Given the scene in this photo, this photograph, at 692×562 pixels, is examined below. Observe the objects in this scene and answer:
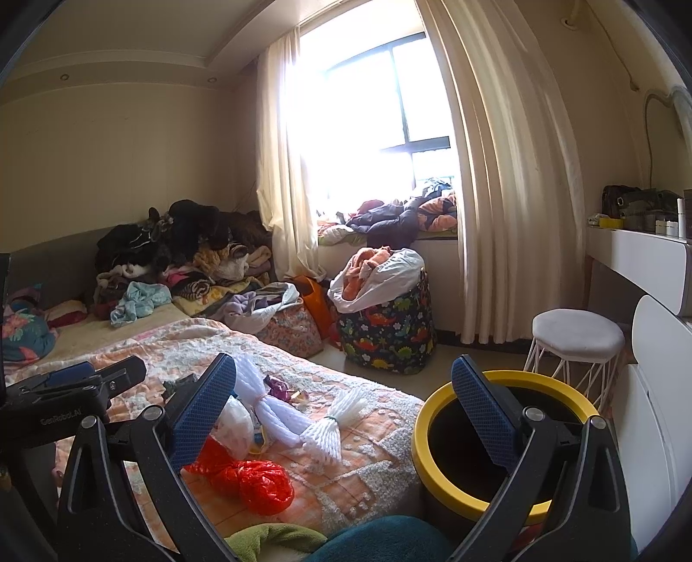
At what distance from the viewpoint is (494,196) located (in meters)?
1.055

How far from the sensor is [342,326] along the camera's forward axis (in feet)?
4.543

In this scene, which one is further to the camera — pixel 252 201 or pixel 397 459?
pixel 252 201

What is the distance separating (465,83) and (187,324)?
1.634 meters

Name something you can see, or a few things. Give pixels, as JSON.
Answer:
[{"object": "white desk", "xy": [648, 255]}, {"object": "white stool", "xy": [577, 341]}, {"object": "yellow-rimmed bin", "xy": [461, 455]}]

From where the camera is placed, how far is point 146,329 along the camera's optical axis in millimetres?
882

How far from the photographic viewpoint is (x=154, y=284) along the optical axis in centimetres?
131.1

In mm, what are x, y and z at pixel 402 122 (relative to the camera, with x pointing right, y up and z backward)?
(517, 1434, -2014)

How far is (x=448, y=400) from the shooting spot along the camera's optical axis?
0.336 metres

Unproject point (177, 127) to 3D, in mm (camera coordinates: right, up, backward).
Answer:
(-1692, 1584, -1946)

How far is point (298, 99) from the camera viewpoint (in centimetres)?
178.6

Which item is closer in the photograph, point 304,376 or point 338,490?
point 338,490

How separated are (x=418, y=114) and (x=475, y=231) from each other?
146.4cm

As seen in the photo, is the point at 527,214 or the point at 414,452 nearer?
the point at 414,452

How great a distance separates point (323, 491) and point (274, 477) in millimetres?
63

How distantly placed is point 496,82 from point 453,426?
4.904 feet

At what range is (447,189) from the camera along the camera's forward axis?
1444 mm

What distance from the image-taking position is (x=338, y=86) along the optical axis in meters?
2.303
